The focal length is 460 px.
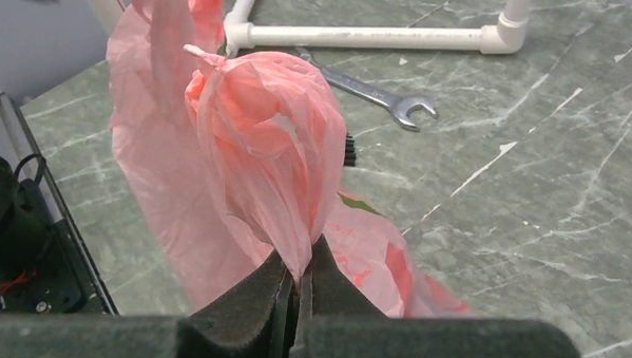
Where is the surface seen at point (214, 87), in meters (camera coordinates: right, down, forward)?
(-0.021, -0.019, 0.093)

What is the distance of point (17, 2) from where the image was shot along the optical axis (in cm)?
60.4

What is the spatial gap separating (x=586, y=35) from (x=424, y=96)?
0.222 m

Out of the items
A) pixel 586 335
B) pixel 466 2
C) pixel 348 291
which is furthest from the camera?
pixel 466 2

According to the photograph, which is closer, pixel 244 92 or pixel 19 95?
pixel 244 92

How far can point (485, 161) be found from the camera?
482mm

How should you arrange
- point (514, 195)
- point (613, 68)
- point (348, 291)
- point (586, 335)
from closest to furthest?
1. point (348, 291)
2. point (586, 335)
3. point (514, 195)
4. point (613, 68)

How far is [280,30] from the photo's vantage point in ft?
2.017

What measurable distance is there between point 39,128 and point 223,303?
2.133 ft

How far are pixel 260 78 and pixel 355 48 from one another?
0.539 metres

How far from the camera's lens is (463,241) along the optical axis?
43.6cm

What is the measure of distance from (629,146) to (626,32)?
0.181m

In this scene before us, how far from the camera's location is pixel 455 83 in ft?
1.802

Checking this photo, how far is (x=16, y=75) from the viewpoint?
26.06 inches

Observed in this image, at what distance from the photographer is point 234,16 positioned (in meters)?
0.641

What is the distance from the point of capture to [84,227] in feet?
1.694

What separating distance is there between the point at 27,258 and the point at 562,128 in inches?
22.81

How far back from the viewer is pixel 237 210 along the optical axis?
104 mm

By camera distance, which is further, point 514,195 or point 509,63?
point 509,63

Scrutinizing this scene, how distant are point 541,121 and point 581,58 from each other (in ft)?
0.377

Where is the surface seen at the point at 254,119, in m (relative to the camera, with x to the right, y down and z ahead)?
(-0.013, -0.012, 0.097)

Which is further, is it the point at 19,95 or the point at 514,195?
the point at 19,95

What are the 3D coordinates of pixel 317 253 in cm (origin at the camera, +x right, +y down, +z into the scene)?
(0.0, 1.9, 11.9)
